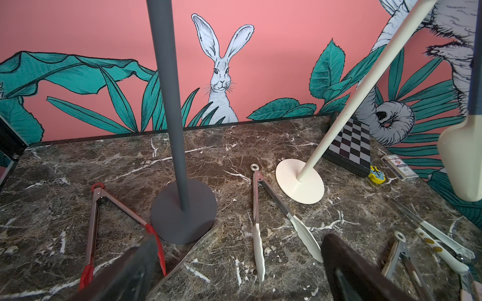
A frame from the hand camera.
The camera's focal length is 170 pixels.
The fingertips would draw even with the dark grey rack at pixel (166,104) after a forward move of 4.9 in.
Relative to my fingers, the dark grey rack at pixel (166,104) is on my left.
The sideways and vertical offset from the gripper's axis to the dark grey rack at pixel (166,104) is 3.0 in to the left and 1.7 in up.
